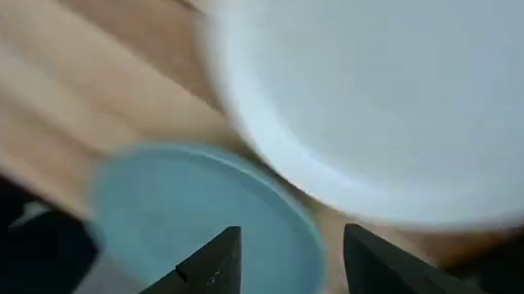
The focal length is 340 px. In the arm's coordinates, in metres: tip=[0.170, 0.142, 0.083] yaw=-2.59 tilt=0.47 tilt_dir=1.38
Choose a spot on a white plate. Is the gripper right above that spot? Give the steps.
White plate: at (389, 100)
Going straight down, the gripper lands at: (334, 123)
Gap right in the image ≈ 0.022 m
Gap up in the image ≈ 0.015 m
Image right, in the arm's axes = (cos(yaw), sin(yaw)) = (cos(-2.59), sin(-2.59)) = (-0.852, -0.524)
Image up, in the arm's axes = (-sin(yaw), cos(yaw)) = (0.524, -0.852)
Move = gap right × image right + gap up × image up = 0.022 × (-0.852, -0.524) + 0.015 × (0.524, -0.852) = (-0.011, -0.024) m
New position = tip + move = (0.170, 0.142) + (-0.011, -0.024) = (0.159, 0.118) m
Length of the move = √((-0.011)² + (-0.024)²) = 0.026 m
Lined up (within 0.02 m)? 0.026 ≥ 0.02, so no
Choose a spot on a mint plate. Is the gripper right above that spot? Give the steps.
Mint plate: at (195, 218)
Going straight down, the gripper lands at: (334, 123)
Gap right in the image ≈ -0.087 m
Gap up in the image ≈ -0.093 m
Image right, in the arm's axes = (cos(yaw), sin(yaw)) = (cos(-2.59), sin(-2.59)) = (-0.852, -0.524)
Image up, in the arm's axes = (-sin(yaw), cos(yaw)) = (0.524, -0.852)
Move = gap right × image right + gap up × image up = -0.087 × (-0.852, -0.524) + (-0.093) × (0.524, -0.852) = (0.025, 0.125) m
New position = tip + move = (0.170, 0.142) + (0.025, 0.125) = (0.195, 0.267) m
Length of the move = √(0.025² + 0.125²) = 0.127 m
Lined up (within 0.02 m)? 0.127 ≥ 0.02, so no
